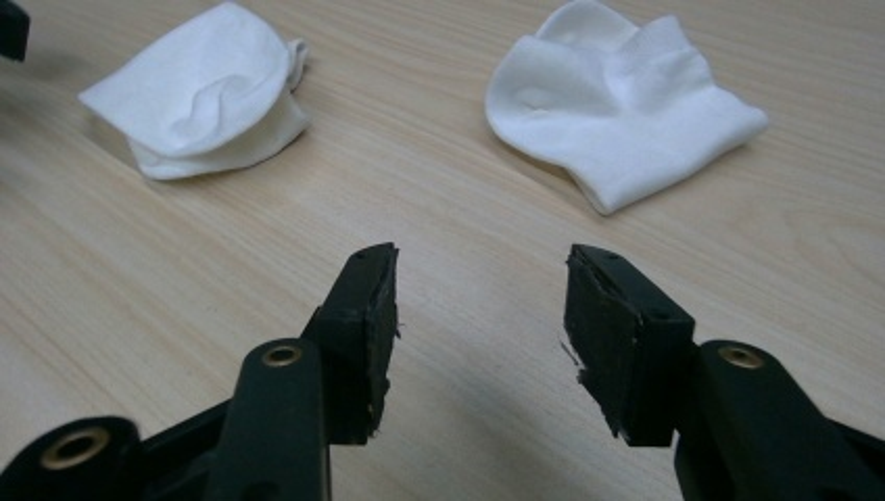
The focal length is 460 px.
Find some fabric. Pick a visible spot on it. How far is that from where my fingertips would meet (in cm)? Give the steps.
Where the fingertips would meet: pixel (477, 276), depth ≈ 11.2 cm
Fabric: pixel (610, 105), depth ≈ 18.4 cm
Forward = object depth - fingertip depth = 18.4 - 11.2 = 7.2 cm
Right of the fingertips ≈ 6.0 cm
Down from the fingertips ≈ -6.5 cm
Total distance = √(forward² + right² + down²) = √(7.2² + 6.0² + (-6.5)²) = 11.4 cm
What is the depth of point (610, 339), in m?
0.080
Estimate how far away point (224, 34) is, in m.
0.196
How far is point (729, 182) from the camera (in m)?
0.177
